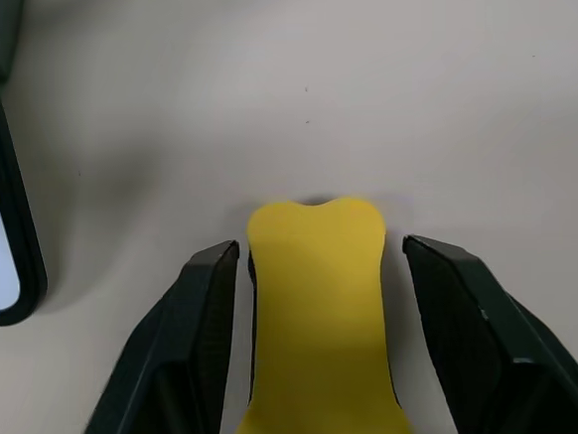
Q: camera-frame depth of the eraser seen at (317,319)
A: Roughly 9.0 cm.
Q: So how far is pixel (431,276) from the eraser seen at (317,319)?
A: Roughly 2.7 cm.
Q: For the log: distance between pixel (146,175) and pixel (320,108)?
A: Roughly 6.6 cm.
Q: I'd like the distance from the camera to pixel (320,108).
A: Roughly 14.4 cm.
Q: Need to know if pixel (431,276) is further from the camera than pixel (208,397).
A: Yes.
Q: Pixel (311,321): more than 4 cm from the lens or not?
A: Yes.
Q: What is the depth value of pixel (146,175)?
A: Roughly 13.2 cm.
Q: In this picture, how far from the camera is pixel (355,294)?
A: Roughly 9.2 cm.
